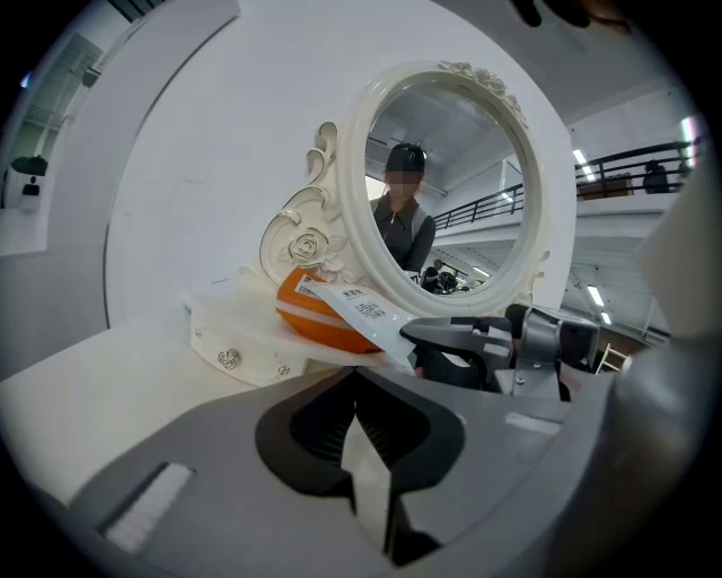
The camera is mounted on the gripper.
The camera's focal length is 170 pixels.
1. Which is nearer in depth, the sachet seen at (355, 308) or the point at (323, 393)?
the point at (323, 393)
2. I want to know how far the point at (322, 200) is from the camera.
258 millimetres
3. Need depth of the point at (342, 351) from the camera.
188 millimetres
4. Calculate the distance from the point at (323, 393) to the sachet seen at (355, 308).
120 millimetres
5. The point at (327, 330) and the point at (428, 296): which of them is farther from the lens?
the point at (428, 296)
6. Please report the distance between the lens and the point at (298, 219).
263 millimetres
